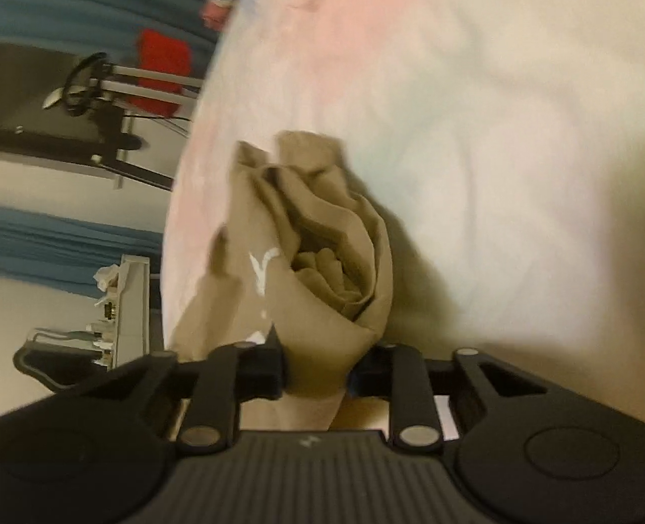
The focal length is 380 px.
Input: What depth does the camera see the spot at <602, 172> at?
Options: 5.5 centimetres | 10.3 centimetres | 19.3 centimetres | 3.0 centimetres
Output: 10.3 centimetres
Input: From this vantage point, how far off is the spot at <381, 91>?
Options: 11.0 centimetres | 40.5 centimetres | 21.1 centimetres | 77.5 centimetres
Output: 21.1 centimetres
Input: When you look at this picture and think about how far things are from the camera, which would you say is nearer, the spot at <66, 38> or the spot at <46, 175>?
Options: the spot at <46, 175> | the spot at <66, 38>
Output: the spot at <66, 38>
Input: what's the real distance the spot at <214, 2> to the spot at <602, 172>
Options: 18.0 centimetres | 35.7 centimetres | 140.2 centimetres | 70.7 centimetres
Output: 140.2 centimetres
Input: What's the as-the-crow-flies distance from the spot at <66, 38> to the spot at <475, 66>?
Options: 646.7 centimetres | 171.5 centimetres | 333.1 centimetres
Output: 171.5 centimetres
